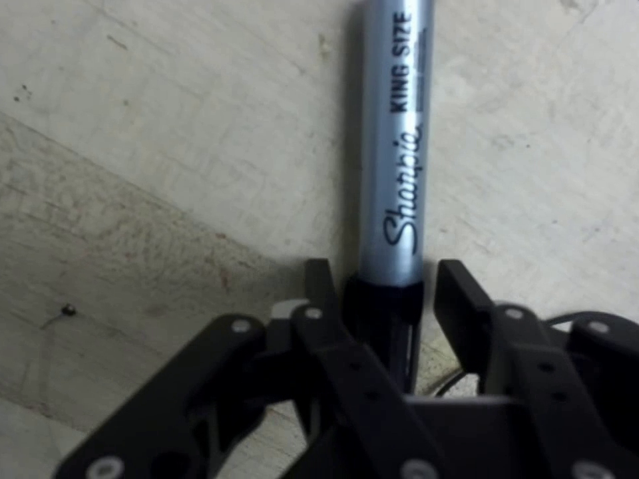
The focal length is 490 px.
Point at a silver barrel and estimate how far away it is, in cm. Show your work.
Location: (397, 25)
Edge pixels: (362, 141), (427, 143)
Size in pixels = sqrt((427 - 362)^2 + (143 - 141)^2) = 65 px
Actual size: about 1.9 cm
Distance = focal length * actual size / size in pixels = 490 * 1.9 / 65 = 14.3 cm
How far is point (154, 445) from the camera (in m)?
0.082
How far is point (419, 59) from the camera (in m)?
0.139
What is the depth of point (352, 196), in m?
0.168
